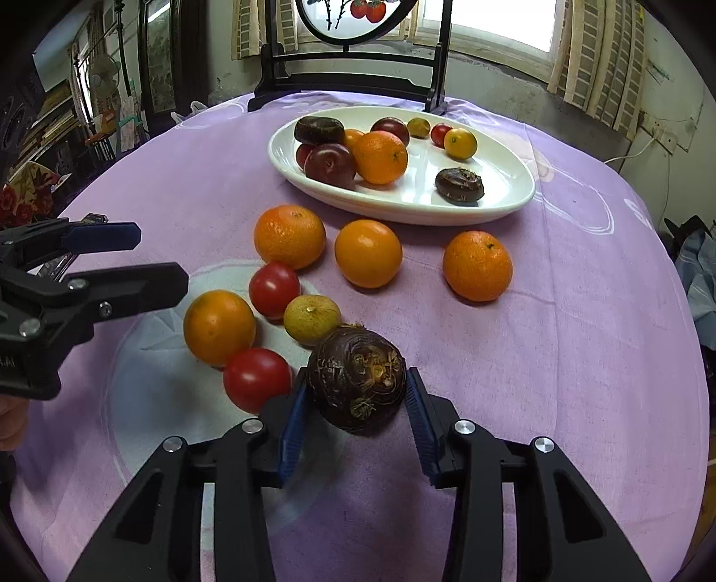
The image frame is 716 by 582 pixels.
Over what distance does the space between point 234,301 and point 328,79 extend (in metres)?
0.502

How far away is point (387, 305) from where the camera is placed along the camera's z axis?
15.5 centimetres

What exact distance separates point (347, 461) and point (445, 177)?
20.7 cm

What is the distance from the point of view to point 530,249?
0.187 metres

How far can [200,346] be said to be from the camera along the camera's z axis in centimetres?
10.7

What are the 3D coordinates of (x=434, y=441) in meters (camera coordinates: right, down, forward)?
(0.023, 0.041, 0.074)

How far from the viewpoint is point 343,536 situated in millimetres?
85

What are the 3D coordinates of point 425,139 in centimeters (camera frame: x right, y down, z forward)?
(8.3, -20.7, 29.4)

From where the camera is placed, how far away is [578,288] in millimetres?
164

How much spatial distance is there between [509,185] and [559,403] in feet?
0.665

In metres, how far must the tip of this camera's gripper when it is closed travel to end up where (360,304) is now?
0.045

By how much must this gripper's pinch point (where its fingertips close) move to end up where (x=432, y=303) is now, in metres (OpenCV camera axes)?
(0.041, -0.037, 0.027)

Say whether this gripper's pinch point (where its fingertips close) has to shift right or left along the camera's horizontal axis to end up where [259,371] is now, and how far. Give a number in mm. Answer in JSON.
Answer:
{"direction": "left", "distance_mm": 41}

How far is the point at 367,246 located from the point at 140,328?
0.154 m

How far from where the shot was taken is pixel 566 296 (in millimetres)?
161

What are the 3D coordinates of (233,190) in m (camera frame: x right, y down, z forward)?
(-0.117, -0.106, 0.223)

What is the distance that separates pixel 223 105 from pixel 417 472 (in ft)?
2.179

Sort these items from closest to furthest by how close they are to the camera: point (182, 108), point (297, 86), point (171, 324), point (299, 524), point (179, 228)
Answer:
point (299, 524) → point (171, 324) → point (179, 228) → point (297, 86) → point (182, 108)

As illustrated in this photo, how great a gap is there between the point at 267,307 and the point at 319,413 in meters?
0.059

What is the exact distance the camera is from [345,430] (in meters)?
0.115

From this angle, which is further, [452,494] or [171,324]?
[171,324]

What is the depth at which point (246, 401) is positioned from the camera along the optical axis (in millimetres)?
103

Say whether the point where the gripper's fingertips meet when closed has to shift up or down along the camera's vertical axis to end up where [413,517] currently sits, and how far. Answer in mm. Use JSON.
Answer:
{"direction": "down", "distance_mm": 54}

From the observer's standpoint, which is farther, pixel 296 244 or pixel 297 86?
pixel 297 86

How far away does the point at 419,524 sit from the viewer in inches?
3.47

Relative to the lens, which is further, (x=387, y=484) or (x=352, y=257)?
(x=352, y=257)

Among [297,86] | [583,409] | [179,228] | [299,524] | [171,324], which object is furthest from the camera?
[297,86]
